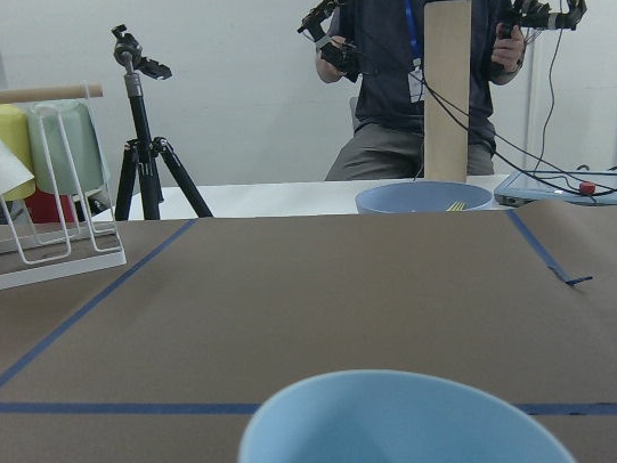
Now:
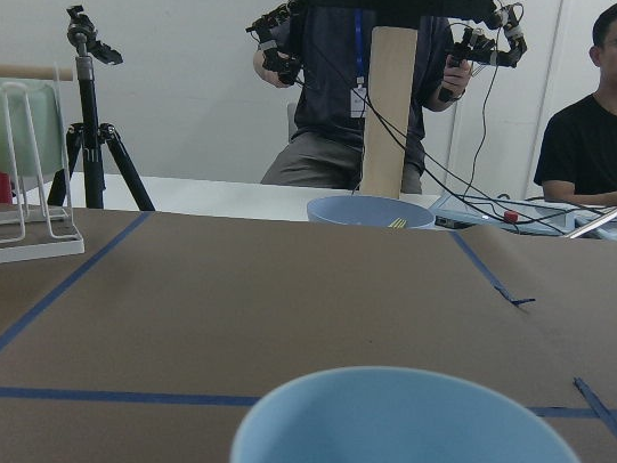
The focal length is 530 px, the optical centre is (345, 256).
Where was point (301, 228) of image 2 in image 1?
[346, 221]
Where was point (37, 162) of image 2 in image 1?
[76, 180]
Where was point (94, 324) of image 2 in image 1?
[118, 333]
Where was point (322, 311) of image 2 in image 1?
[349, 307]
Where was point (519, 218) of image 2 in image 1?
[597, 189]
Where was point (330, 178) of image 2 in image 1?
[394, 168]
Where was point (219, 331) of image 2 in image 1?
[238, 333]
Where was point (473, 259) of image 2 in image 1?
[528, 238]
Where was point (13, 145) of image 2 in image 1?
[51, 165]
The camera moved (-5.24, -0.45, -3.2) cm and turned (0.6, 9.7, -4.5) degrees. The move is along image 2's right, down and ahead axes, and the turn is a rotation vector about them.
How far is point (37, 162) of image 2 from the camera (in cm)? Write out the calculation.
Same point in image 1: (76, 180)
Lens distortion: small
With the camera's turn undone = (76, 180) rotated by (-0.6, -9.7, 4.5) degrees = (-40, 151)
Parallax in x = -40 - 37 = -77 px
Pixels from centre = -40 - 345 = -385 px
Depth = (focal length * move right - pixels from centre * move ahead) / parallax = (530 * (-5.24) - (-385) * (-3.2)) / (-77) = (-2777.2 - 1232) / (-77) = -4009.2 / (-77) = 52.1 cm
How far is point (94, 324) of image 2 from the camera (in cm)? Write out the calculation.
Same point in image 1: (118, 333)
Lens distortion: small
With the camera's turn undone = (118, 333) rotated by (-0.6, -9.7, 4.5) degrees = (-4, 323)
Parallax in x = -4 - 94 = -98 px
Pixels from centre = -4 - 345 = -349 px
Depth = (focal length * move right - pixels from centre * move ahead) / parallax = (530 * (-5.24) - (-349) * (-3.2)) / (-98) = (-2777.2 - 1116.8) / (-98) = -3894 / (-98) = 39.7 cm
